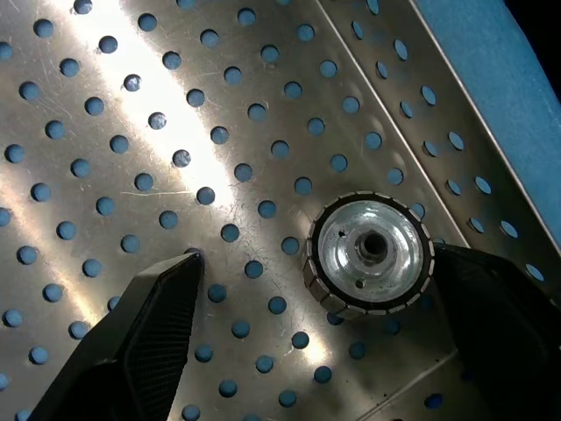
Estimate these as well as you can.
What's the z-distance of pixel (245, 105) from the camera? About 0.117 meters from the camera.
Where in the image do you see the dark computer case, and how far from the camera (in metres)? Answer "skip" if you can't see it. skip
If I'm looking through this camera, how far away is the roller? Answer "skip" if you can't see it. 0.095 meters.
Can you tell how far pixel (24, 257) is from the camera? Approximately 0.110 meters.
